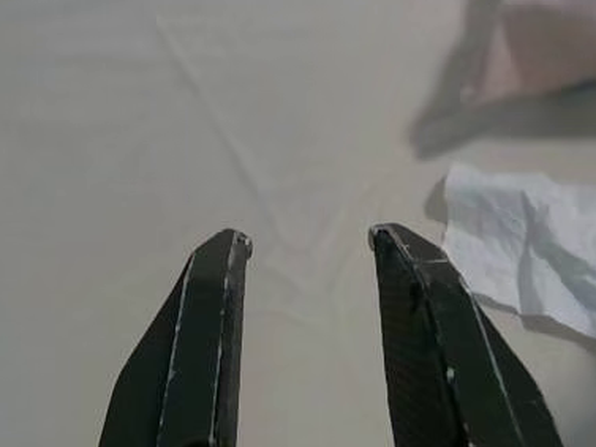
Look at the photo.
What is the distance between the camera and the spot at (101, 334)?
36.7 cm.
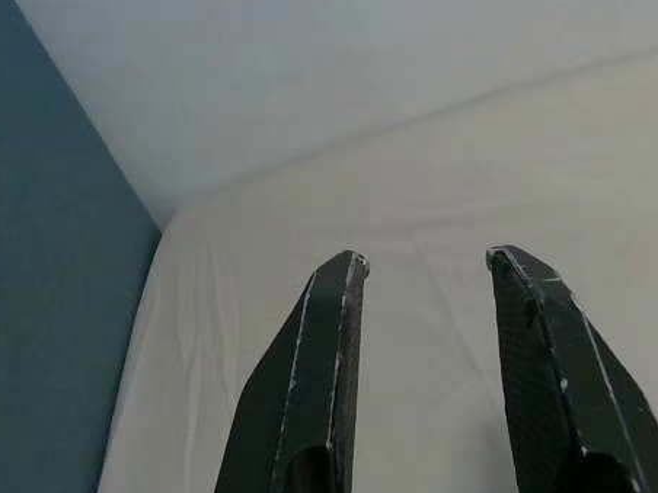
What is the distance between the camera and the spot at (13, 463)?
52.2 cm.
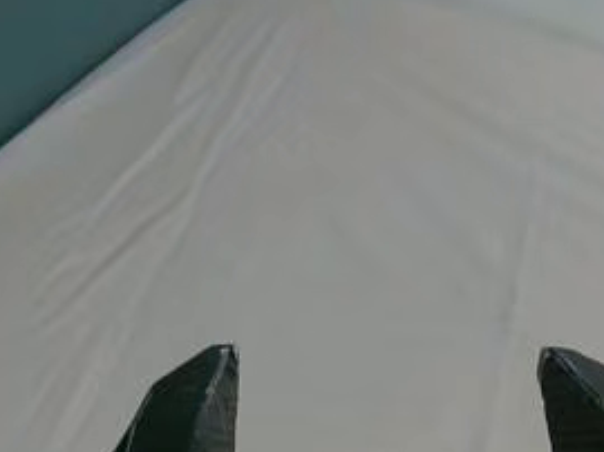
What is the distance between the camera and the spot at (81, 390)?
52.6 cm.
